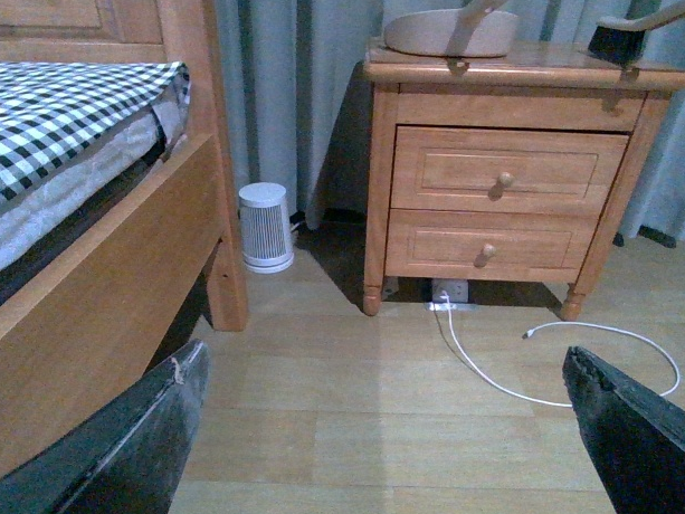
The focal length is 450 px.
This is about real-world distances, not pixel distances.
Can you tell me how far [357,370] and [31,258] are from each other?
58.9 centimetres

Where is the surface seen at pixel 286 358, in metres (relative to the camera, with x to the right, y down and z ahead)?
(-0.107, 0.195, 0.856)

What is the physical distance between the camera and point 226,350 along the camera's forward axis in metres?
0.863

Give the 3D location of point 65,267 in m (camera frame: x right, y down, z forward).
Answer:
(-0.219, 0.008, 0.351)

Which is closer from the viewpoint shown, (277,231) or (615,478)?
(615,478)

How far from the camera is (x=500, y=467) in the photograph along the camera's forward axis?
655 millimetres

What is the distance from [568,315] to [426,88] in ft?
1.824

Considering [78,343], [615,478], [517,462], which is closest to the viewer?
[615,478]

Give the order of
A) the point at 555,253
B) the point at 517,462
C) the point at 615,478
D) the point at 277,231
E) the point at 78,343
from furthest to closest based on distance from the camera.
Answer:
the point at 277,231 > the point at 555,253 > the point at 517,462 > the point at 78,343 > the point at 615,478

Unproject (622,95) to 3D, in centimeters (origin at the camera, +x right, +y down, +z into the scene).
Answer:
(43.4, -24.9, 68.4)

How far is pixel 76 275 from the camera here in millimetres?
354

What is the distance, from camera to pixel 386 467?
2.163 feet

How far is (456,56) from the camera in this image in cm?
69.7

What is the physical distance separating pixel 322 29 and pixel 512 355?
784 mm

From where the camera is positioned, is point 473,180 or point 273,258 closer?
point 473,180

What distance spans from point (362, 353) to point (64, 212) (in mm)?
605

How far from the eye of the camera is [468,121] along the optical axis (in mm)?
718

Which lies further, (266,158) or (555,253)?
(266,158)

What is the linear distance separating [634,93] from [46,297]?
806mm

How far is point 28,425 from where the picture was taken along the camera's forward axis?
0.301 meters

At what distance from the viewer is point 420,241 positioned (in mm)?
840

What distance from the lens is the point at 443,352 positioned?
0.864m

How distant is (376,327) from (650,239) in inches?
36.49
